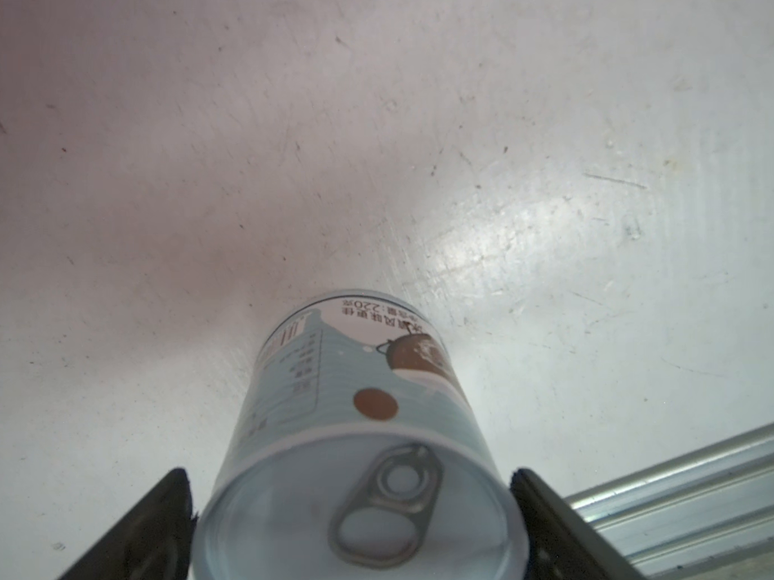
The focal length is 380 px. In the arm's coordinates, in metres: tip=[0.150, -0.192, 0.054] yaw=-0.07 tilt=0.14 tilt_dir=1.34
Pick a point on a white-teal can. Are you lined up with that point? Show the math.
White-teal can: at (355, 414)
Spot straight below the gripper: (342, 377)
Offset right in the picture ≈ 0.002 m
Offset up in the picture ≈ 0.026 m (measured in the arm's xy plane; from this camera angle, the point appears below the landing spot)
Picture right, in the arm's axes = (cos(yaw), sin(yaw)) = (cos(-0.07), sin(-0.07)) = (0.998, -0.070)
Picture up, in the arm's axes = (-sin(yaw), cos(yaw)) = (0.070, 0.998)
Move = offset right × picture right + offset up × picture up = 0.002 × (0.998, -0.070) + 0.026 × (0.070, 0.998) = (0.004, 0.026) m
Target = tip + move = (0.150, -0.192) + (0.004, 0.026) = (0.154, -0.166) m
Length of the move = √(0.004² + 0.026²) = 0.026 m
Lined up (within 0.02 m)? 0.026 ≥ 0.02, so no
